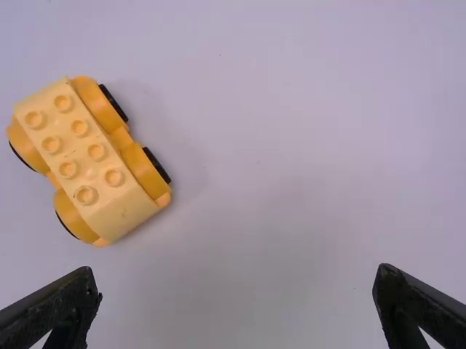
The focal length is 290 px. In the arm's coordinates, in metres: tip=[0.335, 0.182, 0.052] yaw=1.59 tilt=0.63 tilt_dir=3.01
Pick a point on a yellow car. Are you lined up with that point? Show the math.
Yellow car: at (87, 160)
Going straight down, the gripper lands at: (221, 256)
Gap right in the picture: about -0.069 m
Gap up in the picture: about 0.051 m
Picture right, in the arm's axes = (cos(yaw), sin(yaw)) = (cos(1.59), sin(1.59)) = (-0.019, 1.000)
Picture up, in the arm's axes = (-sin(yaw), cos(yaw)) = (-1.000, -0.019)
Move = gap right * picture right + gap up * picture up = -0.069 * (-0.019, 1.000) + 0.051 * (-1.000, -0.019) = (-0.050, -0.070) m
Goal = tip + move = (0.335, 0.182) + (-0.050, -0.070) = (0.285, 0.112) m
Distance to move = sqrt((-0.050)^2 + (-0.070)^2) = 0.086 m
Lined up (within 0.02 m)? 0.086 >= 0.02, so no
